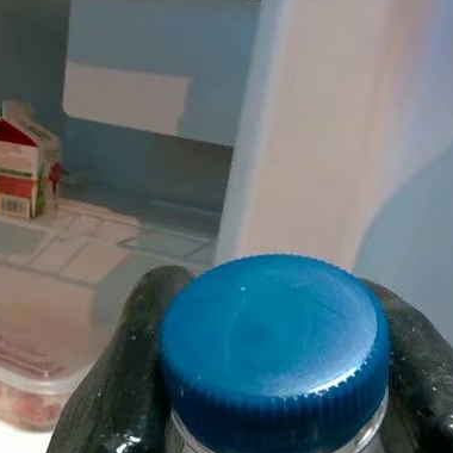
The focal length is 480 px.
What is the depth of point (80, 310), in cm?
52.2
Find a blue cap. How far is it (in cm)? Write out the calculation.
Pixel: (275, 339)
Edges: (161, 360), (388, 360)
Size in the image = 388 - 161 = 227 px
True size ≈ 2.9 cm
Distance from the camera = focal length × true size / size in the image = 480 × 2.9 / 227 = 6.1 cm
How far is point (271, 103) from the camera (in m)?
0.153
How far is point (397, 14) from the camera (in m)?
0.160
